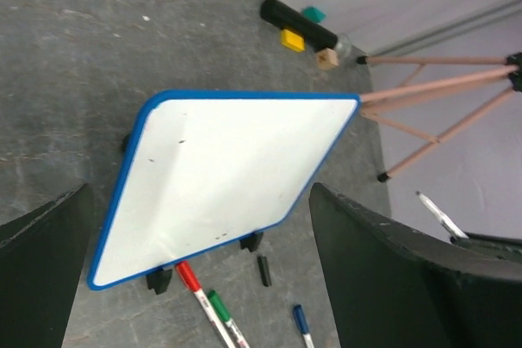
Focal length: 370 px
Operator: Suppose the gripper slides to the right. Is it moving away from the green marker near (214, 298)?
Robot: nope
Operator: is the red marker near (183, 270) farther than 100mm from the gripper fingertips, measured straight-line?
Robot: yep
